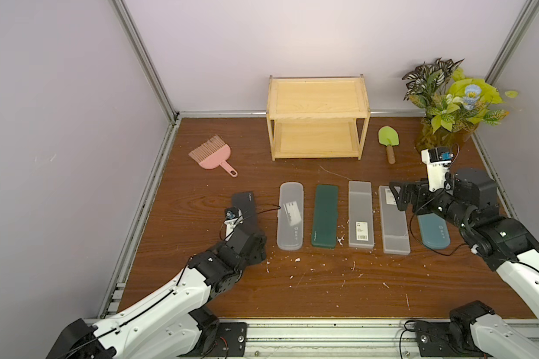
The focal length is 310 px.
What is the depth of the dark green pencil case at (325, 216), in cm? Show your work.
Endpoints: (324, 248), (326, 184)
Real size ≈ 19.9 cm
Size in pixels = √((326 - 324)² + (248 - 184)²) = 64 px
Distance = focal length · real size / size in pixels = 310 · 19.9 / 64 = 96.4 cm
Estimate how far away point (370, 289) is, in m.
0.83
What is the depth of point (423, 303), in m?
0.80
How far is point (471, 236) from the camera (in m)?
0.53
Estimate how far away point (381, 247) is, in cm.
88.8
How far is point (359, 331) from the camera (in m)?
0.77
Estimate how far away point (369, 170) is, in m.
1.08
